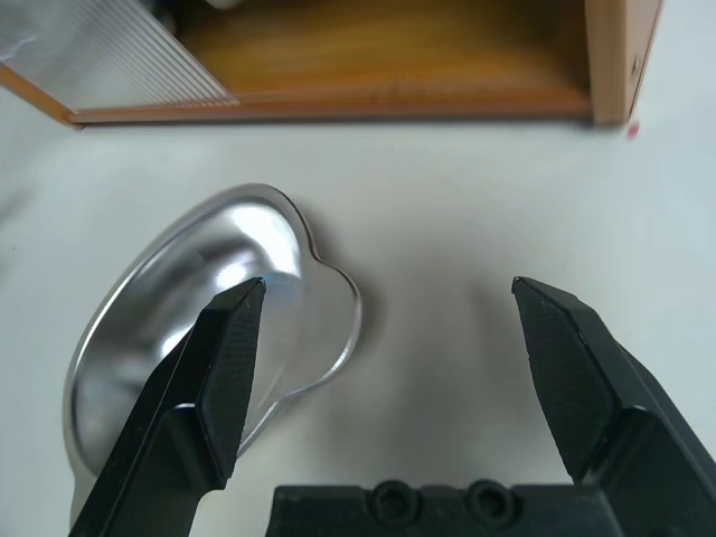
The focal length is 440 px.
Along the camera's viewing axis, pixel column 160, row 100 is 11.8in out.
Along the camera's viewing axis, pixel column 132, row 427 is 2.6in out.
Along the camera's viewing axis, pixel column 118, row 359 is 8.6in out.
